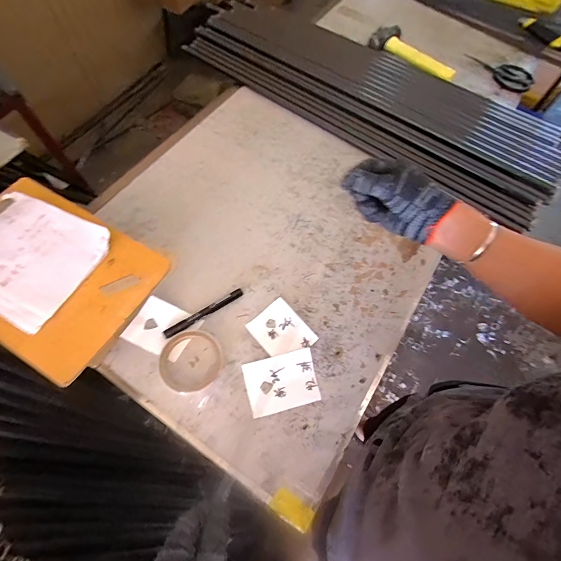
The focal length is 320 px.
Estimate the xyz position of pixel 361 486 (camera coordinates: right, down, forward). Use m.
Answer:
(0.089, 0.227, 0.355)

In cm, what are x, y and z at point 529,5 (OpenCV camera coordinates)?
(74.0, -81.7, 95.5)

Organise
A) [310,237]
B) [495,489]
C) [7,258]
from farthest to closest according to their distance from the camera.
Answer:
[310,237] → [7,258] → [495,489]

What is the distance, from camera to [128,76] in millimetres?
1815

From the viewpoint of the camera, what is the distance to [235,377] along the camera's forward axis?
1.589 ft

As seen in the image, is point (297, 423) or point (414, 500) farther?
point (297, 423)

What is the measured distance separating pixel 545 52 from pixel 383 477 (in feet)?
3.991

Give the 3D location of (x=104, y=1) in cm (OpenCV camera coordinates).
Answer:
(-84.1, -133.5, 153.7)

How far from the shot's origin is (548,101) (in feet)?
5.539

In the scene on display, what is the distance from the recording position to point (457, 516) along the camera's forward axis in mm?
217

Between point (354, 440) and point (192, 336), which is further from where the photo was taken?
point (354, 440)

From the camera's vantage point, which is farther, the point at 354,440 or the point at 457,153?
the point at 354,440

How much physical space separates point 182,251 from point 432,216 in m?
0.411

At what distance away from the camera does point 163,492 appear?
0.760m

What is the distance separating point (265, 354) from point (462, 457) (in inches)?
11.96

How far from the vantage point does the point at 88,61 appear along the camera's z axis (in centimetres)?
164.7

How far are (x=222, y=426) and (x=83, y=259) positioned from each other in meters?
0.299

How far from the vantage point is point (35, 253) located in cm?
43.3

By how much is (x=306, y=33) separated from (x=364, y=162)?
68.7cm

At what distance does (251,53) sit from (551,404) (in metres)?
0.900

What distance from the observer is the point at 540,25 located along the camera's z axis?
3.154 feet

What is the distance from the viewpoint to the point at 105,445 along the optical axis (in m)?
0.721

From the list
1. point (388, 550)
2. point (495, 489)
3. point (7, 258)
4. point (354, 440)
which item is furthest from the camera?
point (354, 440)
